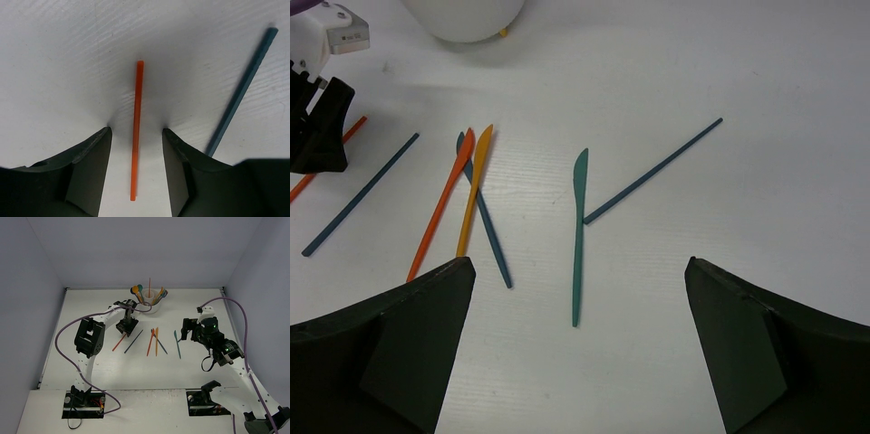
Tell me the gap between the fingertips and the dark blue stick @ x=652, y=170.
About 10.0 inches.

